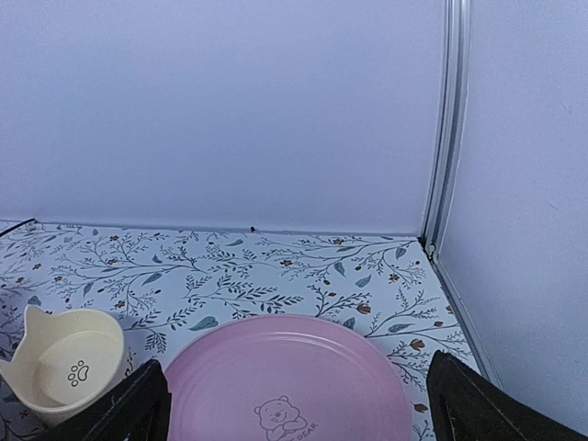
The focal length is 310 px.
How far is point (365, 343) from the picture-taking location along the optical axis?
0.255m

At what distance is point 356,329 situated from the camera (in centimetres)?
30.6

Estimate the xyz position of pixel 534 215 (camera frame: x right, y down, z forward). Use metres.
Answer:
(0.236, -0.003, 0.248)

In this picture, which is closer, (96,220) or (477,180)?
(477,180)

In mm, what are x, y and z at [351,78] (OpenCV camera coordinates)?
(79, -199, 411)

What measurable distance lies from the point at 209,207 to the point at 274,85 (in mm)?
224

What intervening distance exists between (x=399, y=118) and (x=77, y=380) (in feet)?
1.676

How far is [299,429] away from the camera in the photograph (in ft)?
0.660

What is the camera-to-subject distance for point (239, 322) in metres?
0.279

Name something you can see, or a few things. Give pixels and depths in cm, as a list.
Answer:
- pink plate (285, 378): 24.4 cm
- cream cat-ear bowl (64, 367): 22.4 cm

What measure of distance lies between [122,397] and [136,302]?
307 mm

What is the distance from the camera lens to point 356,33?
38.1 cm

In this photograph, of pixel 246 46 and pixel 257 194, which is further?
pixel 257 194

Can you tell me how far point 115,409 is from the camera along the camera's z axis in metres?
0.063

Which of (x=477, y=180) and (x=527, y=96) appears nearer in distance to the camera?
(x=527, y=96)

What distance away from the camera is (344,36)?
1.262 ft

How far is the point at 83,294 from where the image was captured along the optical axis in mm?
336

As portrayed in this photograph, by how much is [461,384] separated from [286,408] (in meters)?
0.185
